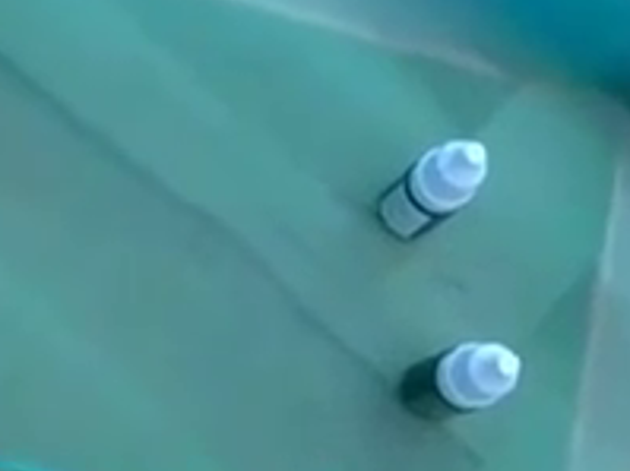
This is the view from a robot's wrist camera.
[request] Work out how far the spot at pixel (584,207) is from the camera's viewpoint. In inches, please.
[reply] Close to 14.5in.
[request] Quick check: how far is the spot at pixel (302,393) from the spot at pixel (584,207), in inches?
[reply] The distance is about 4.5in.
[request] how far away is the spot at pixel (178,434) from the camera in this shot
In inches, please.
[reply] Looks like 12.1in.
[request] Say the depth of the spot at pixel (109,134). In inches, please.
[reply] 12.9in, roughly.
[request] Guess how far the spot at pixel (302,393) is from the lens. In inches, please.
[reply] Its depth is about 12.7in.
